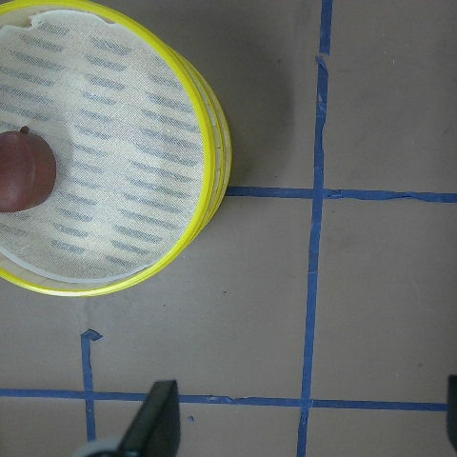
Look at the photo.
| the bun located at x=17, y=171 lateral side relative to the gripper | left |
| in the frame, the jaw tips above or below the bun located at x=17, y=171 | below |
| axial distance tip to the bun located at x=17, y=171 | 17.1 centimeters |
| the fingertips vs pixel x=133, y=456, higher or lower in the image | higher |
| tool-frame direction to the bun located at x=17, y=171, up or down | up |
